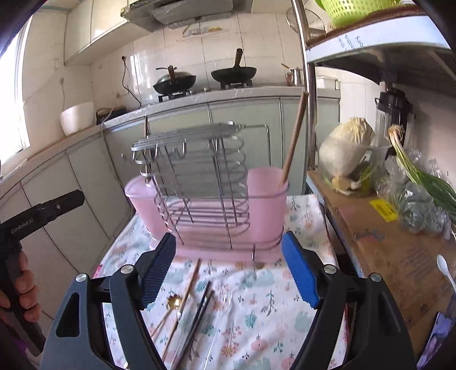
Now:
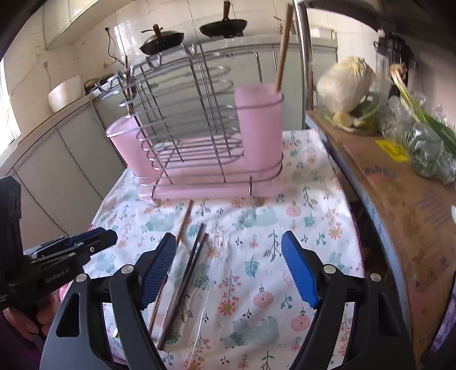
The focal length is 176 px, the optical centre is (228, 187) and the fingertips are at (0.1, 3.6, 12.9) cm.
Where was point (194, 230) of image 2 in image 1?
[202, 286]
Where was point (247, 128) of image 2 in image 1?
[255, 211]
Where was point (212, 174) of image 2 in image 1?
[221, 242]
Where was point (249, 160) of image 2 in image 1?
[254, 233]
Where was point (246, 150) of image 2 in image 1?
[253, 227]
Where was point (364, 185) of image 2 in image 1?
[353, 250]
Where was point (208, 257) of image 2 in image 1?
[213, 309]
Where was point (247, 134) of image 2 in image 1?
[255, 215]
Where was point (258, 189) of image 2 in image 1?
[259, 255]
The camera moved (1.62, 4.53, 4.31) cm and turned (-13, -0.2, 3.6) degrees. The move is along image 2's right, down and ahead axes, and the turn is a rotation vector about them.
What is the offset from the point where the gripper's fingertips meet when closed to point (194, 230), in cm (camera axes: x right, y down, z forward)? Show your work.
Same point in image 1: (202, 286)
Lens distortion: too large to triangulate
Depth ≈ 26.2 cm
Right of the camera ≈ -5.3 cm
Down from the camera ≈ 6.5 cm
From the fingertips = (right, down, depth) - fingertips = (-5.3, 6.5, 26.2) - (0.1, 3.6, 12.9) = (-5.4, 2.9, 13.3) cm
Is that point where the fingertips would close? no
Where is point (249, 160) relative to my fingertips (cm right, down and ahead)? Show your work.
Same point in image 1: (254, 233)
Lens distortion: too large to triangulate
Depth ≈ 23.7 cm
Right of the camera ≈ 2.8 cm
Down from the camera ≈ -3.8 cm
From the fingertips = (right, down, depth) - fingertips = (2.8, -3.8, 23.7) - (0.1, 3.6, 12.9) = (2.7, -7.4, 10.8) cm
Is that point where the fingertips would close? no
